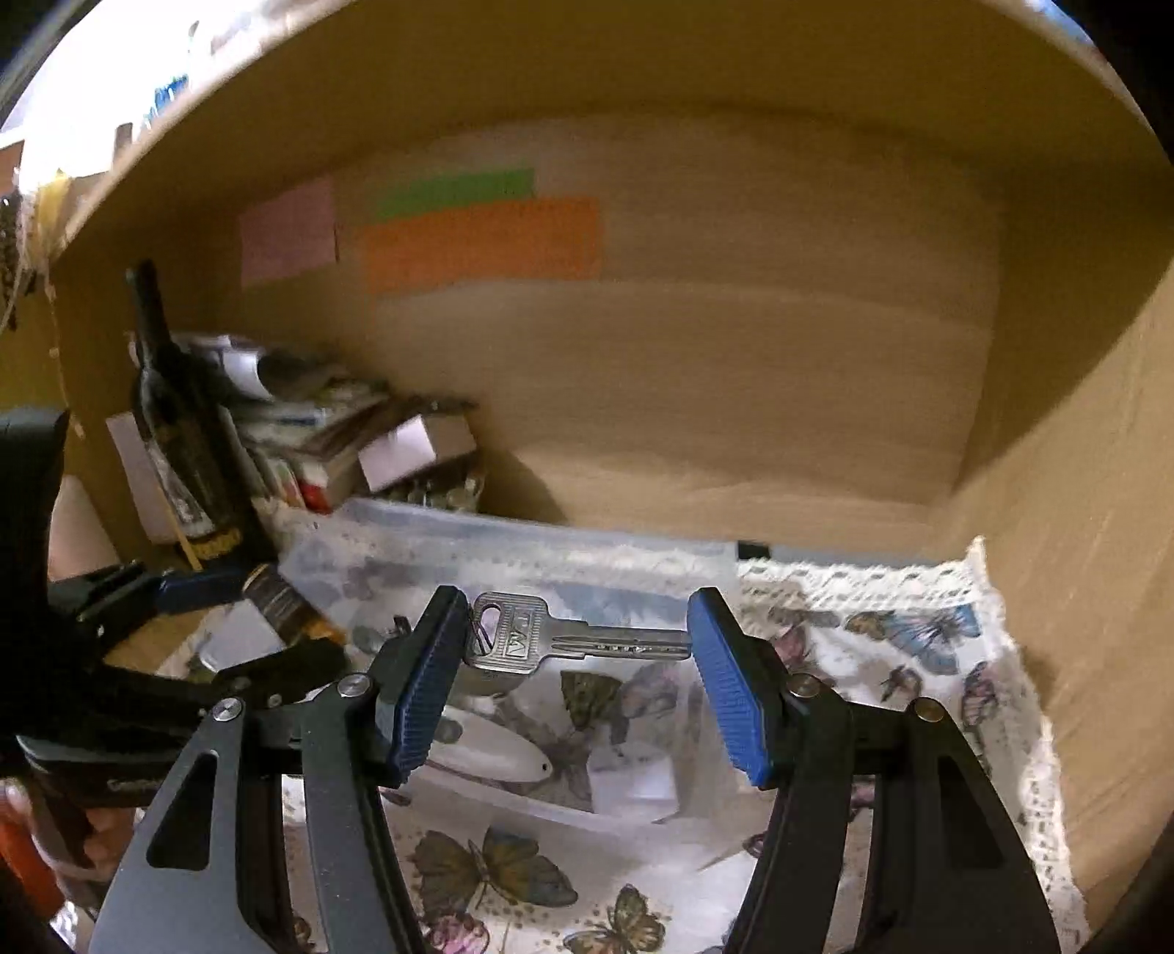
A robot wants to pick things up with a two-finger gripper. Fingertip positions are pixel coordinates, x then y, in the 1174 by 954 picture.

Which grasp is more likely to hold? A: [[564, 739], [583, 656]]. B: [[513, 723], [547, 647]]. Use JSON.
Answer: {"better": "A", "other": "misses"}

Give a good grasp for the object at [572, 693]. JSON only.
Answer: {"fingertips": [[575, 741], [605, 660]]}

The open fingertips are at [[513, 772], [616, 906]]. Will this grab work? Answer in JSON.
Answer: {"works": false, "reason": "misses"}

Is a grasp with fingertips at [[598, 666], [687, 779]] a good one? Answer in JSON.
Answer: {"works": false, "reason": "slips"}

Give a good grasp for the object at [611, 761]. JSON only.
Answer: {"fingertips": [[565, 802], [694, 793]]}

